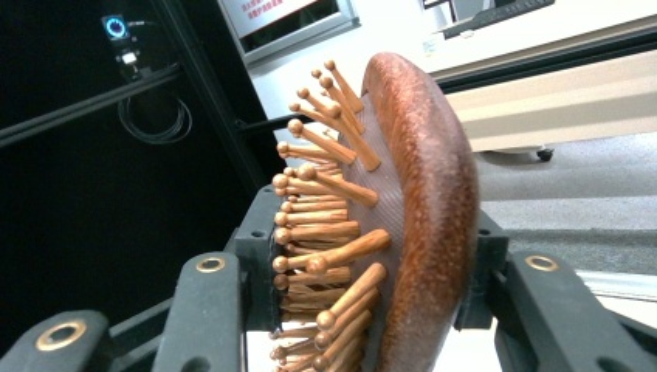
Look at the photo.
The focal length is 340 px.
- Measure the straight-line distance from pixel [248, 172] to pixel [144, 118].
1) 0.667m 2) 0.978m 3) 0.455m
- 3)
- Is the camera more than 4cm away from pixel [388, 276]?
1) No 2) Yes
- 2)
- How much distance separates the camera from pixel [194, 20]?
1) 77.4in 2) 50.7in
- 2)
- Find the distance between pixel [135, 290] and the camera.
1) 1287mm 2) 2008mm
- 1)
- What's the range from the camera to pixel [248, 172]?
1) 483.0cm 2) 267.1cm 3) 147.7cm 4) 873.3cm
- 3)
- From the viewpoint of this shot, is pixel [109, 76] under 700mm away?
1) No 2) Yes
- 1)
